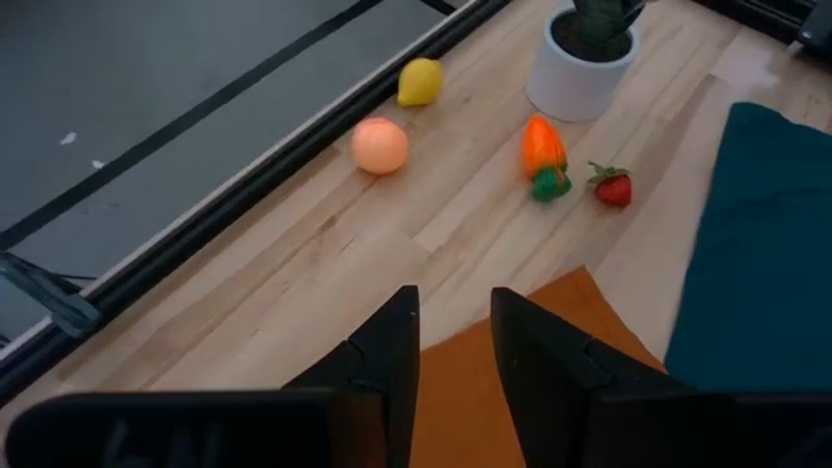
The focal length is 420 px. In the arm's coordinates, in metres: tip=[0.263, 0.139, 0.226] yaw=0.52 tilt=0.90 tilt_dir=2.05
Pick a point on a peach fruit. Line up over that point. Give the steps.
Peach fruit: pixel (378, 144)
Going straight down, the gripper lands at: (417, 430)
Offset right in the picture ≈ -0.038 m
Offset up in the picture ≈ 0.231 m
Picture right, in the arm's axes = (cos(yaw), sin(yaw)) = (cos(0.52), sin(0.52)) = (0.868, 0.497)
Picture up, in the arm's axes = (-sin(yaw), cos(yaw)) = (-0.497, 0.868)
Move = offset right × picture right + offset up × picture up = -0.038 × (0.868, 0.497) + 0.231 × (-0.497, 0.868) = (-0.148, 0.182) m
Goal = tip + move = (0.263, 0.139) + (-0.148, 0.182) = (0.115, 0.321) m
Length of the move = √((-0.148)² + 0.182²) = 0.235 m
Lined up to begin with (within 0.02 m)? 0.235 ≥ 0.02, so no
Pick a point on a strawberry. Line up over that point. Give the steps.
Strawberry: pixel (612, 186)
Going straight down, the gripper lands at: (417, 430)
Offset right in the picture ≈ 0.179 m
Offset up in the picture ≈ 0.203 m
Picture right, in the arm's axes = (cos(yaw), sin(yaw)) = (cos(0.52), sin(0.52)) = (0.868, 0.497)
Picture up, in the arm's axes = (-sin(yaw), cos(yaw)) = (-0.497, 0.868)
Move = offset right × picture right + offset up × picture up = 0.179 × (0.868, 0.497) + 0.203 × (-0.497, 0.868) = (0.054, 0.265) m
Goal = tip + move = (0.263, 0.139) + (0.054, 0.265) = (0.317, 0.404) m
Length of the move = √(0.054² + 0.265²) = 0.270 m
Lined up to begin with (within 0.02 m)? 0.270 ≥ 0.02, so no
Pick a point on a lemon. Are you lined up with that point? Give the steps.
Lemon: pixel (419, 82)
Going straight down, the gripper lands at: (417, 430)
Offset right in the picture ≈ -0.002 m
Offset up in the picture ≈ 0.321 m
Picture right, in the arm's axes = (cos(yaw), sin(yaw)) = (cos(0.52), sin(0.52)) = (0.868, 0.497)
Picture up, in the arm's axes = (-sin(yaw), cos(yaw)) = (-0.497, 0.868)
Move = offset right × picture right + offset up × picture up = -0.002 × (0.868, 0.497) + 0.321 × (-0.497, 0.868) = (-0.161, 0.278) m
Goal = tip + move = (0.263, 0.139) + (-0.161, 0.278) = (0.102, 0.417) m
Length of the move = √((-0.161)² + 0.278²) = 0.321 m
Lined up (within 0.02 m)? 0.321 ≥ 0.02, so no
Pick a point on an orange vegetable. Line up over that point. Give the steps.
Orange vegetable: pixel (544, 147)
Going straight down, the gripper lands at: (417, 430)
Offset right in the picture ≈ 0.116 m
Offset up in the picture ≈ 0.238 m
Picture right, in the arm's axes = (cos(yaw), sin(yaw)) = (cos(0.52), sin(0.52)) = (0.868, 0.497)
Picture up, in the arm's axes = (-sin(yaw), cos(yaw)) = (-0.497, 0.868)
Move = offset right × picture right + offset up × picture up = 0.116 × (0.868, 0.497) + 0.238 × (-0.497, 0.868) = (-0.018, 0.264) m
Goal = tip + move = (0.263, 0.139) + (-0.018, 0.264) = (0.245, 0.403) m
Length of the move = √((-0.018)² + 0.264²) = 0.265 m
Lined up to begin with (within 0.02 m)? 0.265 ≥ 0.02, so no
